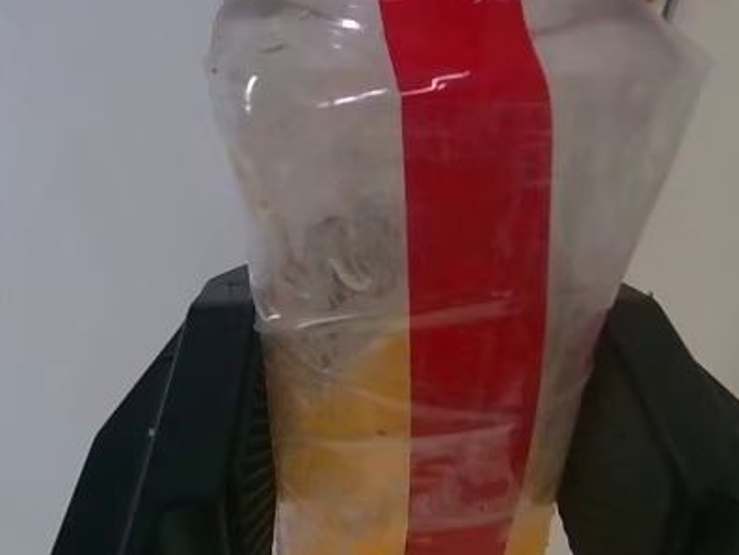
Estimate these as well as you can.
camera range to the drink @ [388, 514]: 8 centimetres
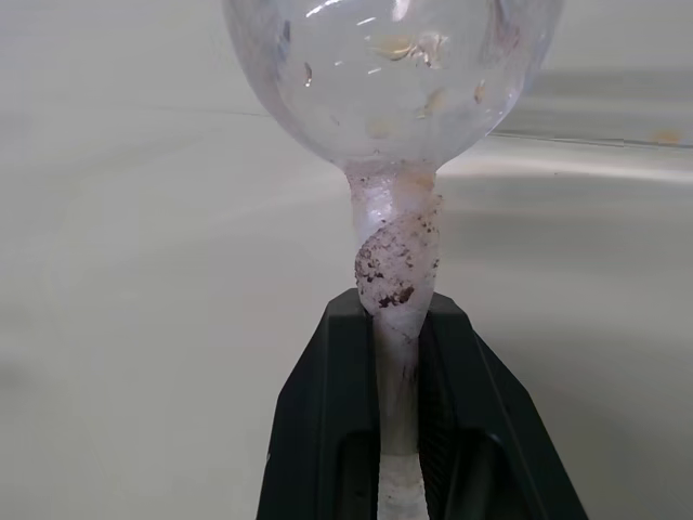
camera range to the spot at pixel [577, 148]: 16 centimetres
